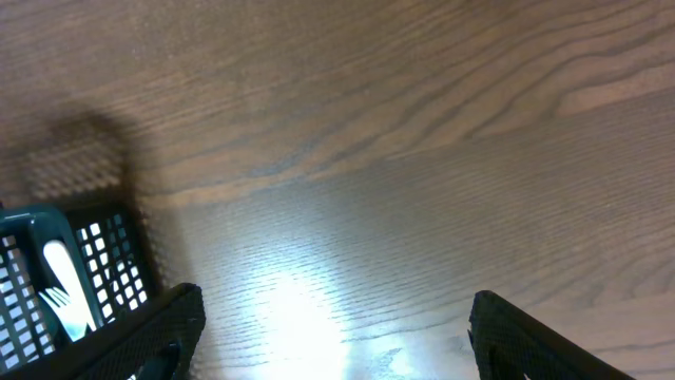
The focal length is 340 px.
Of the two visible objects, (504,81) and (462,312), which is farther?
(462,312)

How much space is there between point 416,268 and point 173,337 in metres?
0.264

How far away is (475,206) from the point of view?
302 mm

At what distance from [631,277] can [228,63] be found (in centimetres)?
40.4

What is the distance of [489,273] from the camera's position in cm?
31.2

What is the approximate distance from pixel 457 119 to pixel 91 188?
0.339 metres

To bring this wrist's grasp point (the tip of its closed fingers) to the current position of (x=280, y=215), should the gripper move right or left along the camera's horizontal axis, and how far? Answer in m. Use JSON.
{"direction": "left", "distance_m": 0.049}

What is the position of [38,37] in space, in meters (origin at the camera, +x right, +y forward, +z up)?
(-0.258, 0.296, 0.132)

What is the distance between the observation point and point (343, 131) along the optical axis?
11.67 inches

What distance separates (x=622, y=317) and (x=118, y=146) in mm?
489

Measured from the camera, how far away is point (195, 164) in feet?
1.013

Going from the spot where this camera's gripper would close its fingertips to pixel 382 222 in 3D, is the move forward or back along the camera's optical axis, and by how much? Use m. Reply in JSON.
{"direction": "forward", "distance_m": 0.214}

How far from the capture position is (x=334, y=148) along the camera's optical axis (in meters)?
0.300

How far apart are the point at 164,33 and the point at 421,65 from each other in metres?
0.220

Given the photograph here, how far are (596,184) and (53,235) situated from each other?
0.496 metres

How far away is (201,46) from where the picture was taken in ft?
0.952

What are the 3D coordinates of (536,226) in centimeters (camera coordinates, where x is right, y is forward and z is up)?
(17.9, 30.2, -3.4)

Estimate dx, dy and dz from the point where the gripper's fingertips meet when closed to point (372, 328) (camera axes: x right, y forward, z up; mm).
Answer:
(37, 233, -100)

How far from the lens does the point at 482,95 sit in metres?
0.285

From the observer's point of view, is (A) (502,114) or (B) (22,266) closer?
(A) (502,114)

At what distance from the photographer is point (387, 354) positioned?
0.332 m

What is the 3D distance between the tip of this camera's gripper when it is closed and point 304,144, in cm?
22.0

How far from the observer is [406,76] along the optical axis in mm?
285

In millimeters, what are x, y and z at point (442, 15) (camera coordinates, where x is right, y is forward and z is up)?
(87, 275, 140)
